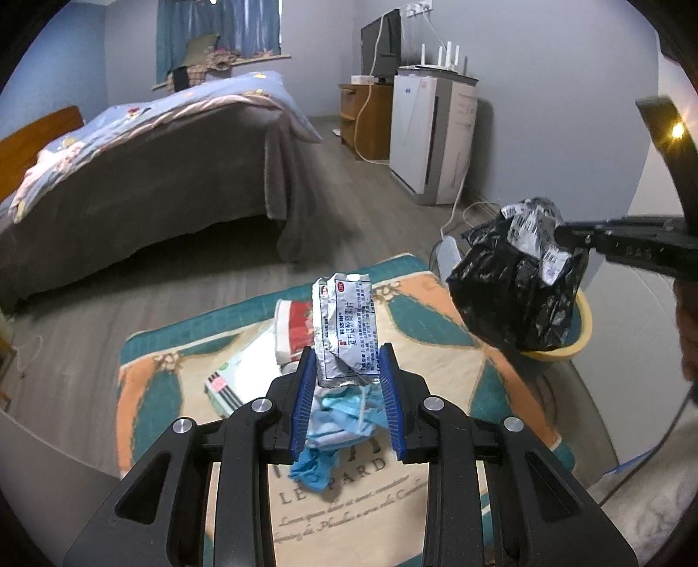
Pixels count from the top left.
1. I'm trying to figure out if pixel x=239, y=180 or pixel x=222, y=394 is closer to the camera. Which?
pixel x=222, y=394
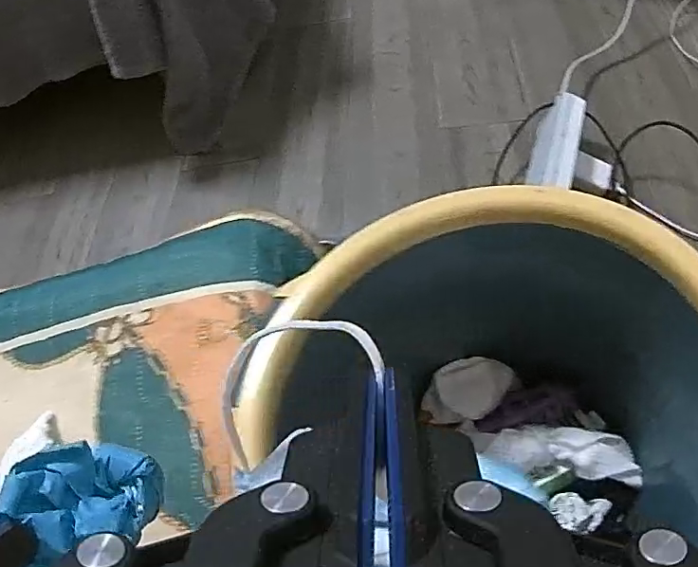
2. I'm trying to figure out if pixel x=229, y=356 or pixel x=539, y=90 is closer to the camera. Which?
pixel x=229, y=356
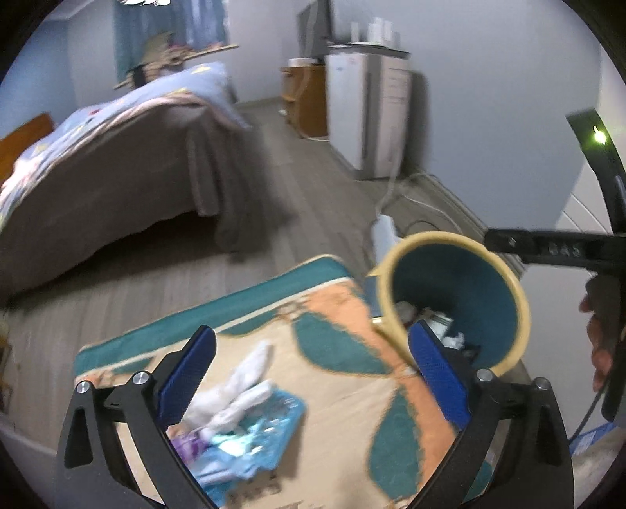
3. I'm trying to figure out if pixel x=412, y=79 or pixel x=386, y=312 is closer to the camera. Which?
pixel x=386, y=312
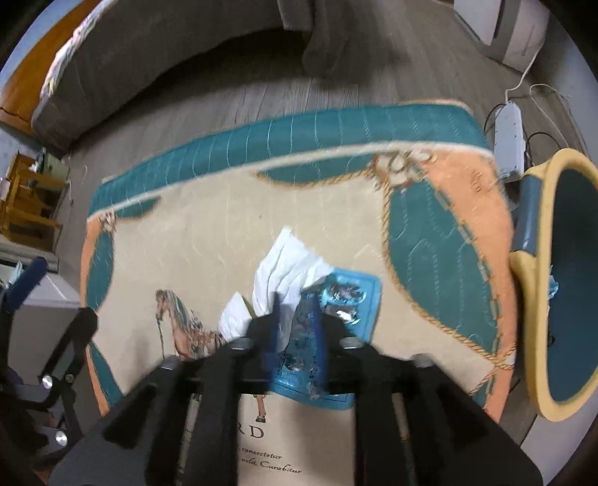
4. I'm trying to figure out if pixel x=453, y=374 or pixel x=246, y=388 is closer to the camera. Which?
pixel x=246, y=388
